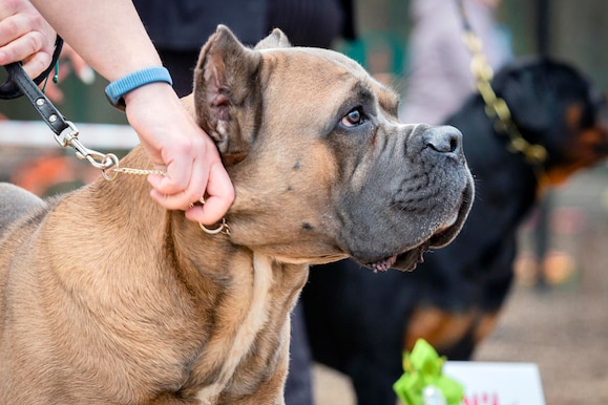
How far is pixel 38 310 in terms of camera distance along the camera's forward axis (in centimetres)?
231

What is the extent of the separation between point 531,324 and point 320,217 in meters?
6.10

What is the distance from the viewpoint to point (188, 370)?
233 centimetres

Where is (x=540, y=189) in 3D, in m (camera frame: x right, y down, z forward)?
(1.24, -0.07, 4.98)

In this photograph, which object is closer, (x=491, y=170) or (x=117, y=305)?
(x=117, y=305)

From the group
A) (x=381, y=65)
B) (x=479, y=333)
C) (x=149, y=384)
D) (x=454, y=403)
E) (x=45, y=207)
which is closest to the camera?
(x=149, y=384)

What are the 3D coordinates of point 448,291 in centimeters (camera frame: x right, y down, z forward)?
(69, 42, 454)

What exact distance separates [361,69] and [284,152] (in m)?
0.38

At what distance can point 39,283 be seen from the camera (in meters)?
2.35

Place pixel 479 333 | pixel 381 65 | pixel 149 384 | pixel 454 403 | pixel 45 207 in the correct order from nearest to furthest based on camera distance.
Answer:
pixel 149 384 → pixel 45 207 → pixel 454 403 → pixel 479 333 → pixel 381 65

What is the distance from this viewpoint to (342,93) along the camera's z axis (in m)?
2.43

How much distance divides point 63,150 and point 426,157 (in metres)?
6.18

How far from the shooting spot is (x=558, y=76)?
5135mm

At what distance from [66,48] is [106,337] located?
1701 mm

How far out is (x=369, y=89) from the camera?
2493 mm

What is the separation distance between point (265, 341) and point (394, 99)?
2.51 feet

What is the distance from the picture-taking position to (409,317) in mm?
4476

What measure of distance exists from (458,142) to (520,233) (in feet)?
22.8

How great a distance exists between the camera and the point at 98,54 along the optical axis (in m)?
2.28

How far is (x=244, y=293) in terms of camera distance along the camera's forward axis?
2.44 meters

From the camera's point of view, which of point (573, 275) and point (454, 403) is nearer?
point (454, 403)

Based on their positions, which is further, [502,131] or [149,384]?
[502,131]

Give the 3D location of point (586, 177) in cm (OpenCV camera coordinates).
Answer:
(287, -25, 963)
